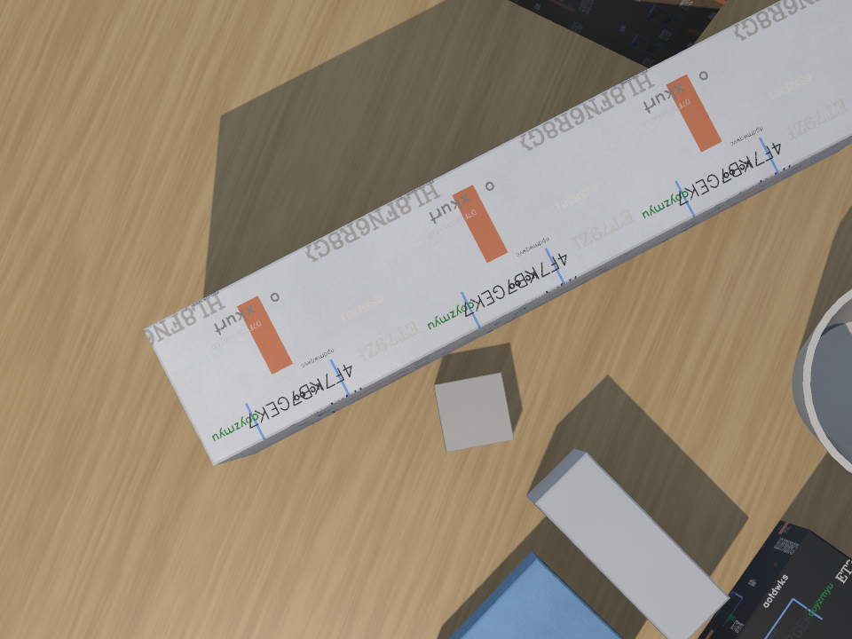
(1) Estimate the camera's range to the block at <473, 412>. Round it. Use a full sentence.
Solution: The photo places the block at <473, 412> at a depth of 89 cm.
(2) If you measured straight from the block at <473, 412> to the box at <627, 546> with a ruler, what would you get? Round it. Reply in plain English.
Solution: Straight-line distance, the block at <473, 412> to the box at <627, 546>: 9 cm.
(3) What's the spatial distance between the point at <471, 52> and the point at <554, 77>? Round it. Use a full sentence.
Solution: Going straight from the point at <471, 52> to the point at <554, 77> covers 4 cm.
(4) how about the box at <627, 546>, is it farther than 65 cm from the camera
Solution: yes
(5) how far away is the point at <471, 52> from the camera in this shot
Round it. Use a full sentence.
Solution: Measured from the camera, the point at <471, 52> is 93 cm away.
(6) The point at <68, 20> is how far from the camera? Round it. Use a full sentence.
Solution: The depth at the point at <68, 20> is 93 cm.
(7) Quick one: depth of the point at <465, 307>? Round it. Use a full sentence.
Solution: The distance between the lens and the point at <465, 307> is 74 cm.
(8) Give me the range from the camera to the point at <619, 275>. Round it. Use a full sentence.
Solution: Seen from the camera, the point at <619, 275> lies at a depth of 92 cm.
